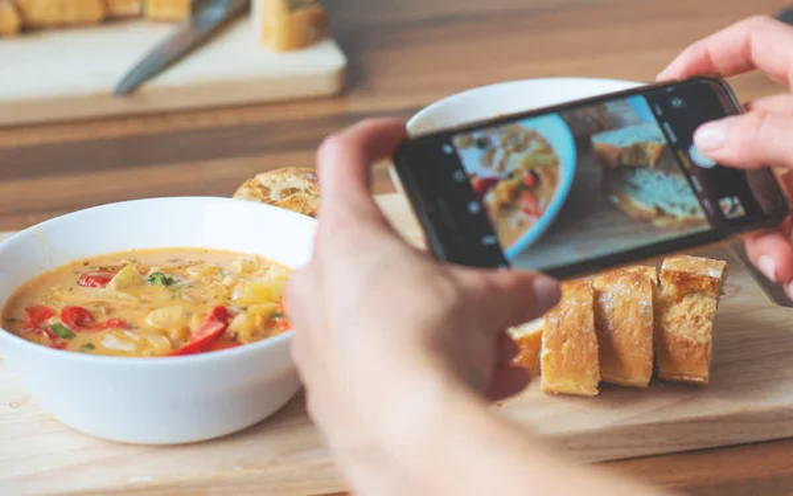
- What is the true length of the red tomato piece at [206, 332], not its size in pixels?
- 3.8 centimetres
- Need depth of the red tomato piece at [206, 332] from the camera.
- 80.3 centimetres
